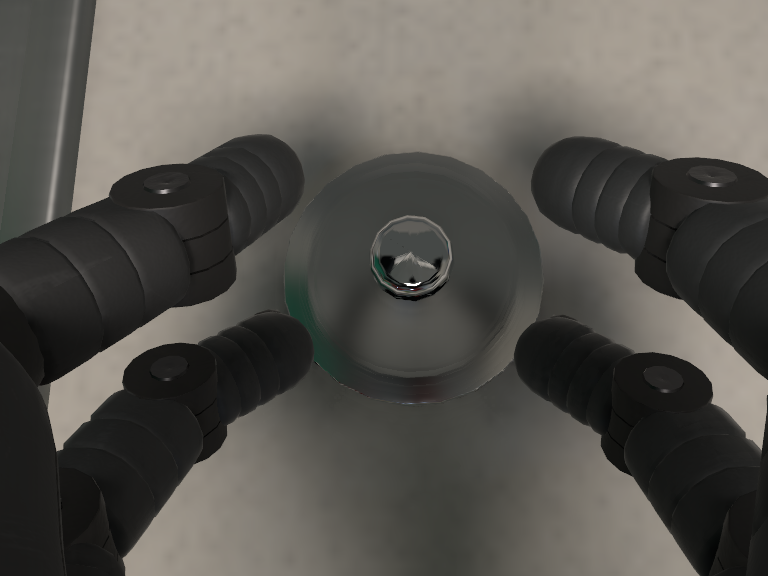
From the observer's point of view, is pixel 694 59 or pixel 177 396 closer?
pixel 177 396

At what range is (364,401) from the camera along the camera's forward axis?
0.613 ft

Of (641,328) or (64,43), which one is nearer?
(641,328)

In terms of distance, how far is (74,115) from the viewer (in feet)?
0.673

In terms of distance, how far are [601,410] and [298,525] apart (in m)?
0.089

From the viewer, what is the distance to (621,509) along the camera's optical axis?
0.178 meters

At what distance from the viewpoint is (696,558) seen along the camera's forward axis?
0.338ft

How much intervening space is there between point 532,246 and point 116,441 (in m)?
0.115

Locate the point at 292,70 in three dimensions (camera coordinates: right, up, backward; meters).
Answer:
(-0.026, 0.062, -0.207)

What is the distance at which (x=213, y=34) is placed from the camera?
8.29 inches

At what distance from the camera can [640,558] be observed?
17.6 cm

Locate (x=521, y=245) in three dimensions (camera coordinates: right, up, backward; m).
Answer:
(0.035, 0.011, -0.187)

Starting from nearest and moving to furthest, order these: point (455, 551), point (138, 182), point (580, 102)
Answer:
1. point (138, 182)
2. point (455, 551)
3. point (580, 102)

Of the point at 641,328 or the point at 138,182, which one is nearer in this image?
the point at 138,182

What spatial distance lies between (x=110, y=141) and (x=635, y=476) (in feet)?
0.537

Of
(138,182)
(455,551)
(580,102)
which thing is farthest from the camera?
(580,102)

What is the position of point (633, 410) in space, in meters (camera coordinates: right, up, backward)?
(0.041, -0.020, -0.119)

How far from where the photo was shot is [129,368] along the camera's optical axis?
12.8 centimetres

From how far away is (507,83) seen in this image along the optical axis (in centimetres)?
20.3

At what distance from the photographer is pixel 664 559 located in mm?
175

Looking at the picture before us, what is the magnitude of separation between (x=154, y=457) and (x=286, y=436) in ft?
0.244

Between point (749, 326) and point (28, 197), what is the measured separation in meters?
0.183

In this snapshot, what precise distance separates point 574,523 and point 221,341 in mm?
100
